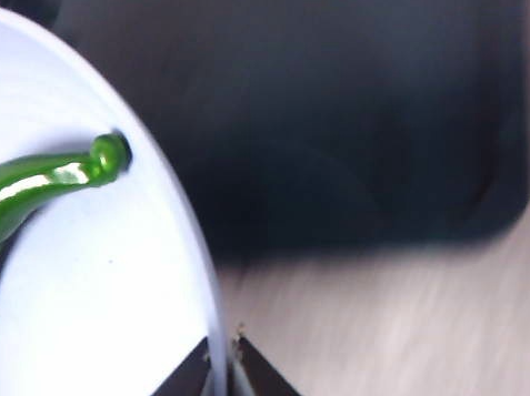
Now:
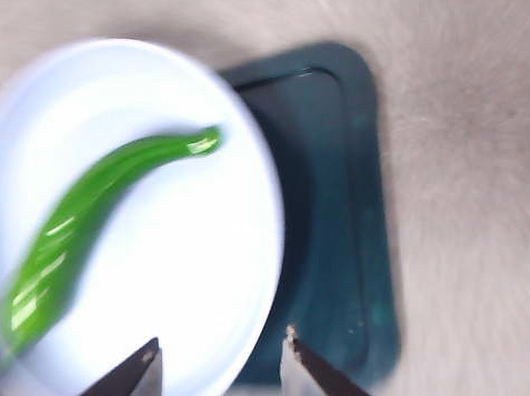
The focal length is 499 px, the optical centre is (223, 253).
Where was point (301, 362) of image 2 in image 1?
on the gripper
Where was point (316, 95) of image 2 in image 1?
out of view
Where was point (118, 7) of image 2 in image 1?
out of view
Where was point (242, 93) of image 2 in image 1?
out of view
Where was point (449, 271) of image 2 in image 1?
out of view
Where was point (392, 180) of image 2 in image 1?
out of view
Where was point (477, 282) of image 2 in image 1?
out of view
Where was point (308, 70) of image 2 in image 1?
out of view
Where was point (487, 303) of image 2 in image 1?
out of view
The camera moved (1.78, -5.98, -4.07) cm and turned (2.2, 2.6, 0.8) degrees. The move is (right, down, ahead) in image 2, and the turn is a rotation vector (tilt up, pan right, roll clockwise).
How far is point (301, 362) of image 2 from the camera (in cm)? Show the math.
In image 1: it moves with the camera, so can't triangulate
Depth by eye ≈ 11.3 cm
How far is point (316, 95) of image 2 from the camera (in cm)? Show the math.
In image 1: out of view, so can't triangulate
Depth by eye ≈ 23.1 cm
